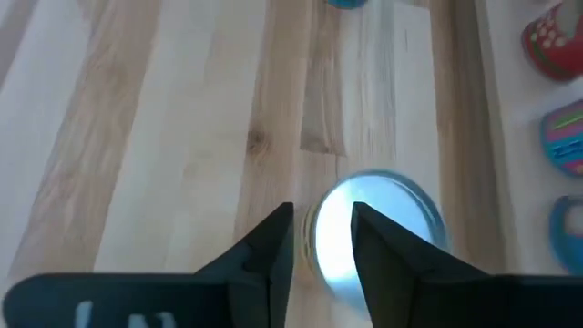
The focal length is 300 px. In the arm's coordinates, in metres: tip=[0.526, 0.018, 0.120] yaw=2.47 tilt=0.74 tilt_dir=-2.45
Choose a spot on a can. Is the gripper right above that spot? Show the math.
Can: at (553, 33)
Going straight down, the gripper lands at: (279, 247)
Offset right in the picture ~ 0.221 m
Offset up in the picture ~ 0.174 m
Picture right, in the arm's axes = (cos(yaw), sin(yaw)) = (cos(2.47), sin(2.47)) = (-0.783, 0.622)
Picture up, in the arm's axes = (-sin(yaw), cos(yaw)) = (-0.622, -0.783)
Move = offset right * picture right + offset up * picture up = 0.221 * (-0.783, 0.622) + 0.174 * (-0.622, -0.783) = (-0.281, 0.001) m
Target = tip + move = (0.526, 0.018) + (-0.281, 0.001) = (0.245, 0.019) m
Length of the move = sqrt((-0.281)**2 + 0.001**2) = 0.281 m
Lined up (within 0.02 m)? 0.281 >= 0.02, so no
